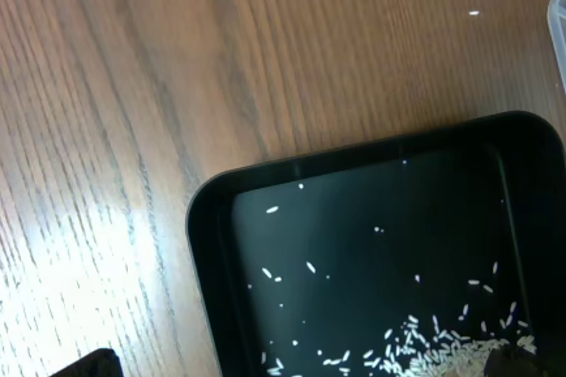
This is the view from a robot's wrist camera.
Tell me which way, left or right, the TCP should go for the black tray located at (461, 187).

Right for the black tray located at (461, 187).

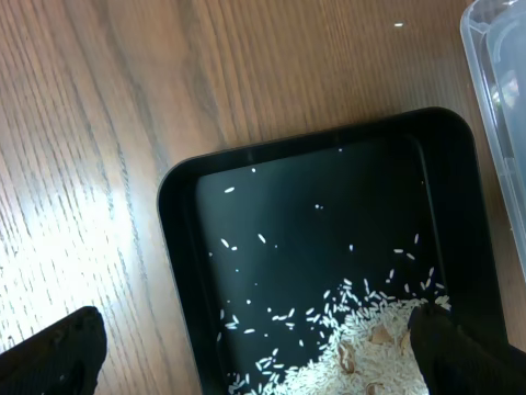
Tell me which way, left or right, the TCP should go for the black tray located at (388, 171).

Right for the black tray located at (388, 171).

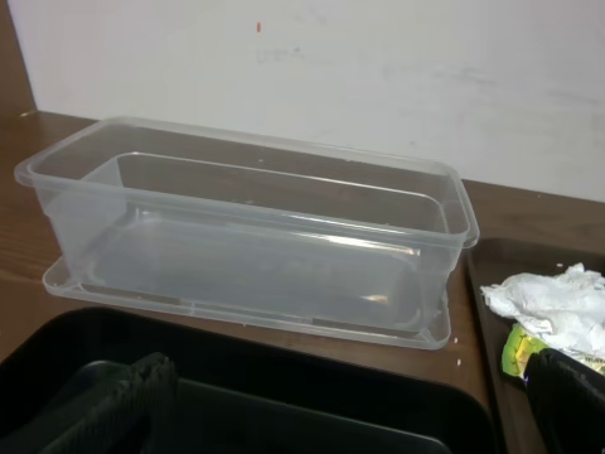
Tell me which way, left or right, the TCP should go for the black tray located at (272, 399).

Left for the black tray located at (272, 399).

